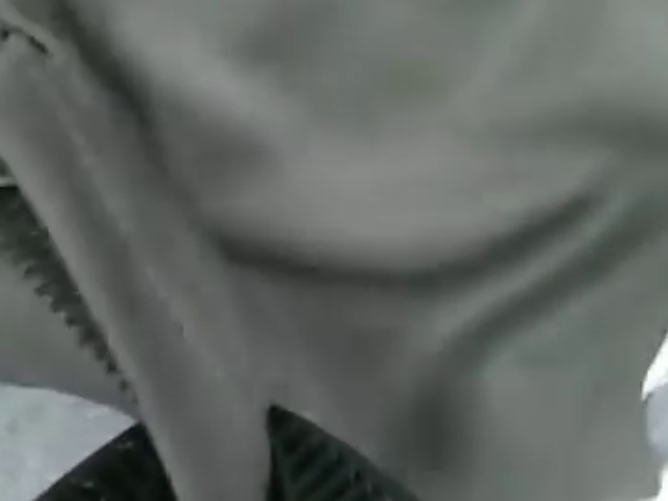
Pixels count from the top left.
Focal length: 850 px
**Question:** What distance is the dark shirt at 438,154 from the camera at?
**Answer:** approx. 148 millimeters

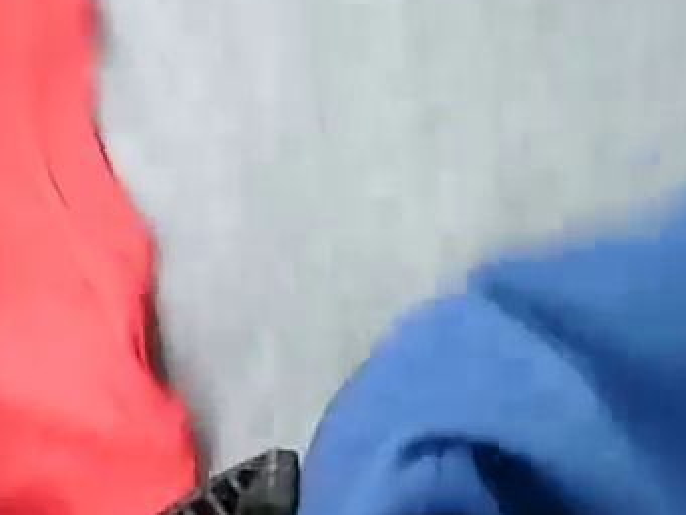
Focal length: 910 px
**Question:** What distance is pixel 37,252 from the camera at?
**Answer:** approx. 345 millimeters

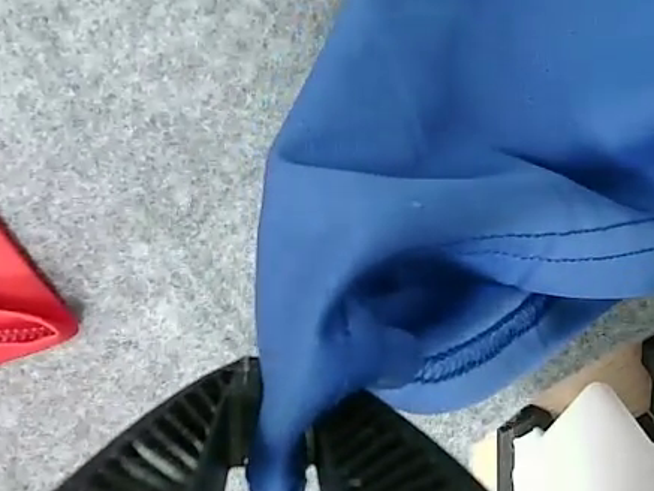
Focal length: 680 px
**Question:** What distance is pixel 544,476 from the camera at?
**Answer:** approx. 207 millimeters

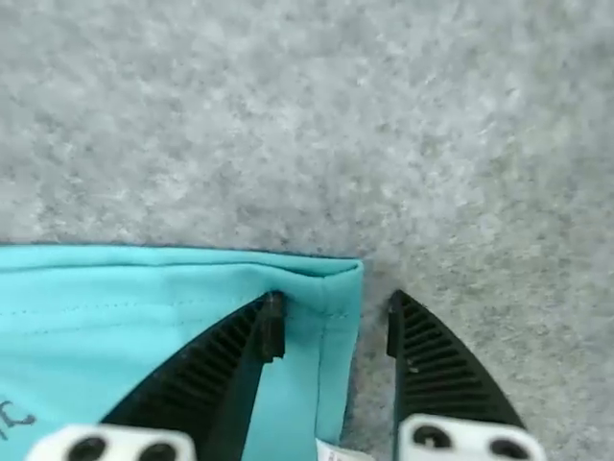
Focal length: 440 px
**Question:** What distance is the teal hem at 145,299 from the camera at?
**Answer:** approx. 117 millimeters

